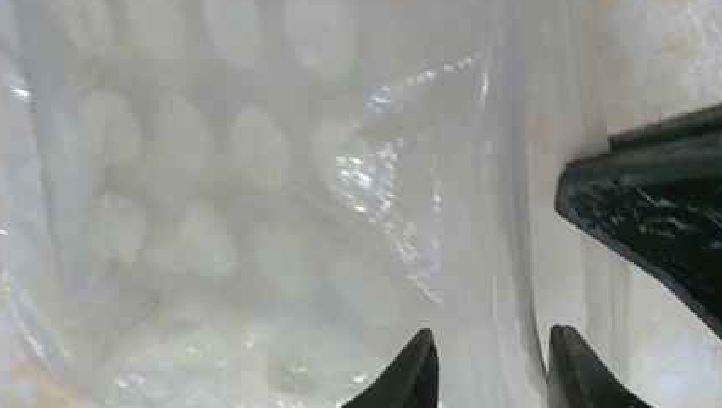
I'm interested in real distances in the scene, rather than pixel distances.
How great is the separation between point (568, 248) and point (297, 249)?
11.1 centimetres

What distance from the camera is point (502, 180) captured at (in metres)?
0.291

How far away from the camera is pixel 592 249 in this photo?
0.289 meters

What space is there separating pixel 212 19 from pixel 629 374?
22.1 cm

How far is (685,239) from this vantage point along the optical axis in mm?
124

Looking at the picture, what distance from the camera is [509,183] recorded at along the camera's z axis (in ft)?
0.952

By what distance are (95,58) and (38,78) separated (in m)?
0.024

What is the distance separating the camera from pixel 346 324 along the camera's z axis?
310mm

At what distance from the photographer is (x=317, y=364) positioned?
12.43 inches

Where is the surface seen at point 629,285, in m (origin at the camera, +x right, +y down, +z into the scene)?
(0.111, 0.033, 0.289)

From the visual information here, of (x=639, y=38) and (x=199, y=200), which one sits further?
(x=199, y=200)

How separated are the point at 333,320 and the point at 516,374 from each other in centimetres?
8.0

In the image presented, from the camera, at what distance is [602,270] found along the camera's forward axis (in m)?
0.289

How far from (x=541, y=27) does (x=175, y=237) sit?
0.169 m

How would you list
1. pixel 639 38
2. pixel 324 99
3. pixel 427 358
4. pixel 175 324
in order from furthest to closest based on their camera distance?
1. pixel 175 324
2. pixel 324 99
3. pixel 639 38
4. pixel 427 358

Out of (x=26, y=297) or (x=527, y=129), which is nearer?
(x=527, y=129)

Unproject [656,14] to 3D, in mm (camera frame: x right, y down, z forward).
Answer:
(113, -73, 271)

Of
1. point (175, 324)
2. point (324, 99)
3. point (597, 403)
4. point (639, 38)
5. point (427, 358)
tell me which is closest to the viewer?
point (597, 403)

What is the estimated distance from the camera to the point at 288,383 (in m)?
0.319

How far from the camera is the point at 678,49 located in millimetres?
271

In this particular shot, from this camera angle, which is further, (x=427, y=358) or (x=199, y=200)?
(x=199, y=200)

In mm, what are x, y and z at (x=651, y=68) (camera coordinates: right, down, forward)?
(113, -53, 274)

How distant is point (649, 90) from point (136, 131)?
20.3 cm
